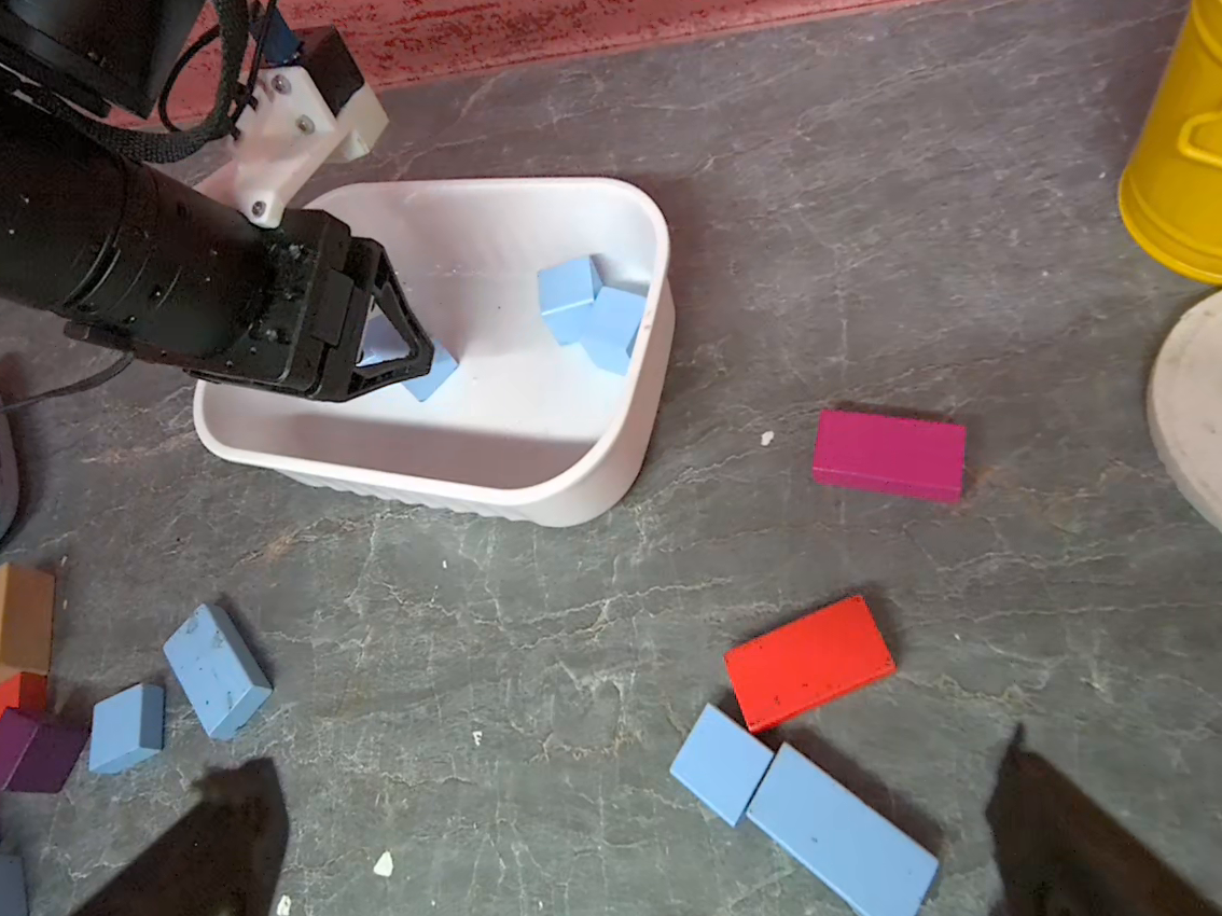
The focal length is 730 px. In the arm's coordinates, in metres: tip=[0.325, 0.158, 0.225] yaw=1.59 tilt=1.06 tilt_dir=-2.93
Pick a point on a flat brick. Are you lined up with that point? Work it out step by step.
Flat brick: pixel (837, 841)
Spot straight below the gripper: (806, 859)
Error right in the picture ≈ 0.011 m
Error up in the picture ≈ 0.006 m
Picture right, in the arm's axes = (cos(yaw), sin(yaw)) = (cos(1.59), sin(1.59)) = (-0.019, 1.000)
Picture up, in the arm's axes = (-sin(yaw), cos(yaw)) = (-1.000, -0.019)
Move = error right × picture right + error up × picture up = 0.011 × (-0.019, 1.000) + 0.006 × (-1.000, -0.019) = (-0.006, 0.011) m
Target = tip + move = (0.325, 0.158) + (-0.006, 0.011) = (0.319, 0.169) m
Length of the move = √((-0.006)² + 0.011²) = 0.013 m
Lined up (within 0.02 m)? 0.013 < 0.02, so yes
